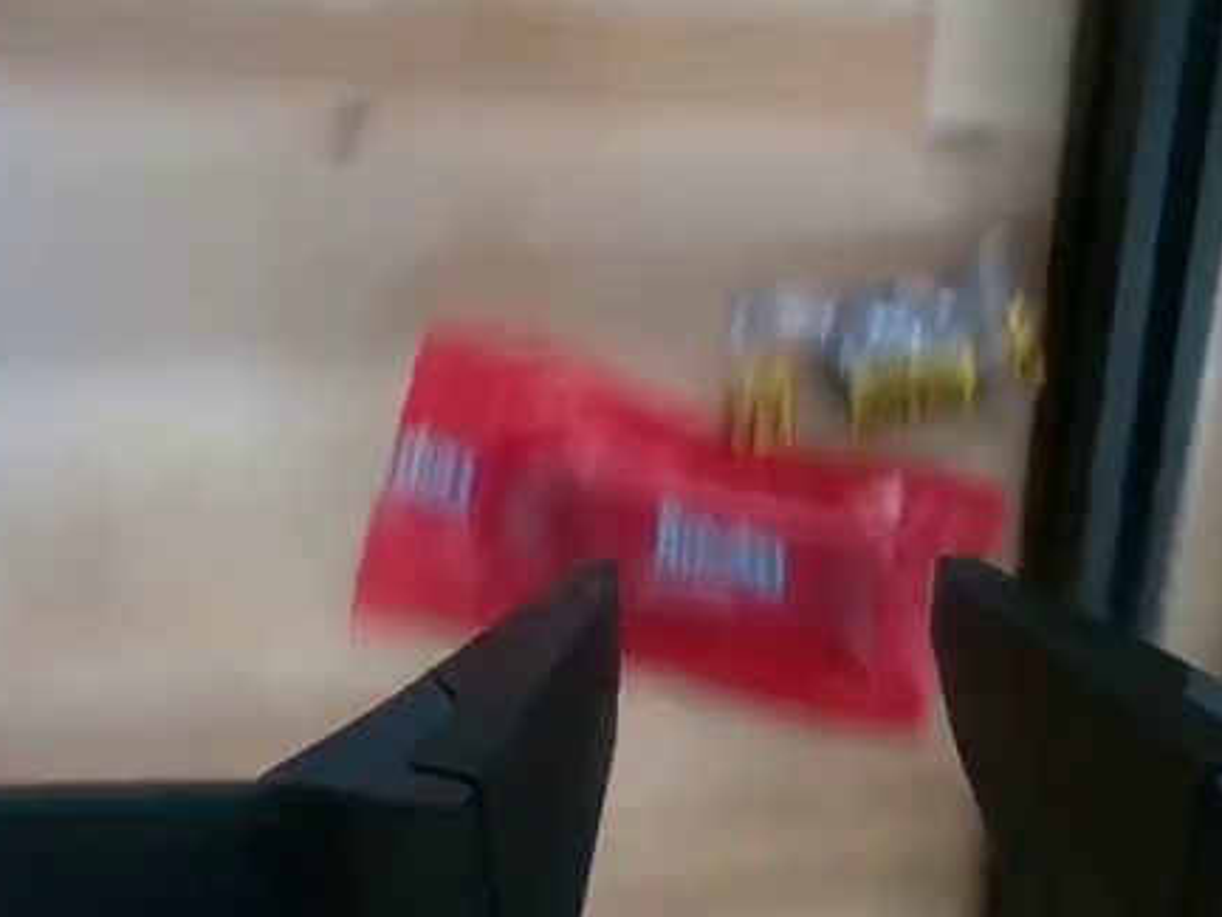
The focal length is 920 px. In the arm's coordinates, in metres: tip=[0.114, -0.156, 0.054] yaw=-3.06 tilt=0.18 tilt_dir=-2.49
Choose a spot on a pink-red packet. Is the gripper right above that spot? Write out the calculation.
Pink-red packet: at (661, 554)
Where the gripper would land: (715, 455)
Error right in the picture ≈ -0.010 m
Error up in the picture ≈ -0.018 m
Picture right, in the arm's axes = (cos(yaw), sin(yaw)) = (cos(-3.06), sin(-3.06)) = (-0.997, -0.082)
Picture up, in the arm's axes = (-sin(yaw), cos(yaw)) = (0.082, -0.997)
Move = error right * picture right + error up * picture up = -0.010 * (-0.997, -0.082) + (-0.018) * (0.082, -0.997) = (0.008, 0.019) m
New position = tip + move = (0.114, -0.156) + (0.008, 0.019) = (0.122, -0.137) m
Distance to move = sqrt(0.008^2 + 0.019^2) = 0.021 m
Lined up (within 0.02 m)? 0.021 >= 0.02, so no
